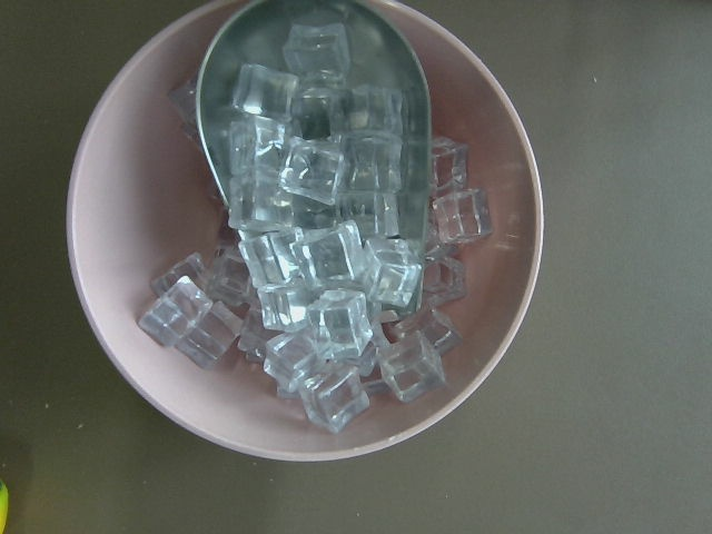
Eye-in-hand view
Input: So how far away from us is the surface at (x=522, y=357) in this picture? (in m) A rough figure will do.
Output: 0.31 metres
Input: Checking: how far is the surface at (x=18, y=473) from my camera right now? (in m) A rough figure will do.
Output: 0.32 metres
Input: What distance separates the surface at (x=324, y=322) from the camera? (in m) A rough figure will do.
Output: 0.22 metres
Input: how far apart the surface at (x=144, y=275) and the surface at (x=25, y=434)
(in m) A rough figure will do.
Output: 0.15 metres
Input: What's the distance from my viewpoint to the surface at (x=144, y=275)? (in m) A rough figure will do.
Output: 0.26 metres
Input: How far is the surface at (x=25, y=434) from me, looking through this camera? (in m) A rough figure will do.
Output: 0.32 metres
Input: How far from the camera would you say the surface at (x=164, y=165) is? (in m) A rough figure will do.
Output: 0.26 metres
